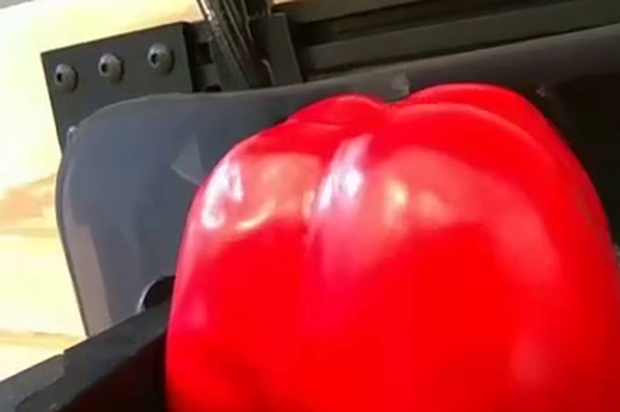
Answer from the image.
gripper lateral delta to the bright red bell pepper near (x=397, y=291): Left by 5 mm.
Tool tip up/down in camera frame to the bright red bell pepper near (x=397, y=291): Up.
